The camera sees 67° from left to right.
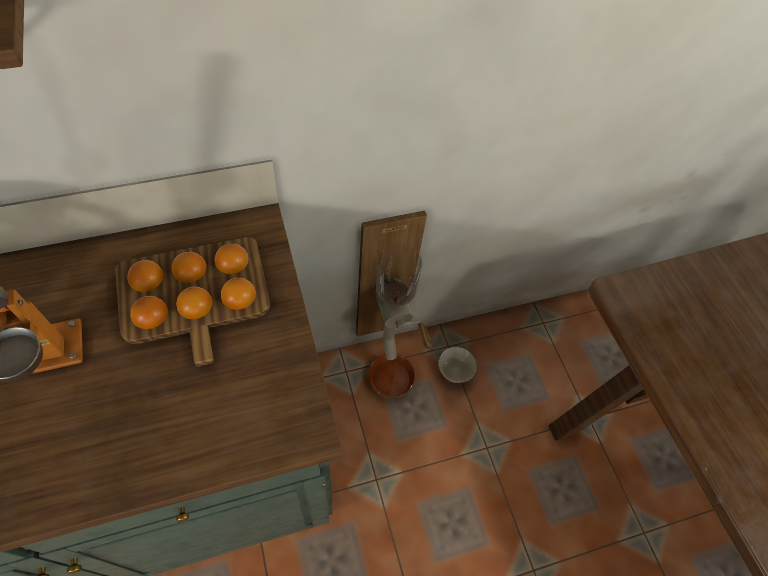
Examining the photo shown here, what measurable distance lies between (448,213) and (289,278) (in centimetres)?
56.3

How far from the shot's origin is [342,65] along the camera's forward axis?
110.9 cm

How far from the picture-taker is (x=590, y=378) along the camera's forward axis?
2.183 metres

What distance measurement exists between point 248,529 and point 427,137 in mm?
1088

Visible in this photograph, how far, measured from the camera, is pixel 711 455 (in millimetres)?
1274

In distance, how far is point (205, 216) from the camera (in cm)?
134.4

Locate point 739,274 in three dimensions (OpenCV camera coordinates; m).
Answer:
(0.935, -0.036, 1.533)

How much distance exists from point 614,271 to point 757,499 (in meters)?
1.209

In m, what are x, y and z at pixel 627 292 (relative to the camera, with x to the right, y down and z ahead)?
(0.619, 0.011, 1.480)

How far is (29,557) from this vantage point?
3.782 feet

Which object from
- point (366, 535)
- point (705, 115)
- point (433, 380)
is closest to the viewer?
point (705, 115)

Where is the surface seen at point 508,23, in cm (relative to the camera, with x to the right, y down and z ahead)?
(24.3, -51.6, 113.7)

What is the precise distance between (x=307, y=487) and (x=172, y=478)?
0.357 m

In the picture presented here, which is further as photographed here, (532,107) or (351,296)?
(351,296)

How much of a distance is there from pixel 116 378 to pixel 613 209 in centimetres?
153.5

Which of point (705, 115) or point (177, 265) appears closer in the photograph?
point (177, 265)

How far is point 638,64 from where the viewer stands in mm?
1342

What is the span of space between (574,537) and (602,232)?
39.97 inches

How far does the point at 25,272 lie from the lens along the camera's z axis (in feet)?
4.060

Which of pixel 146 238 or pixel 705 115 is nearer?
pixel 146 238

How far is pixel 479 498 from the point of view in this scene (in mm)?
1932

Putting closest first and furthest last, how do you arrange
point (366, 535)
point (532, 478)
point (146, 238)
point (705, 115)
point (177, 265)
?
point (177, 265)
point (146, 238)
point (705, 115)
point (366, 535)
point (532, 478)

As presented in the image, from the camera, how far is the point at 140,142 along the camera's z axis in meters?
1.125
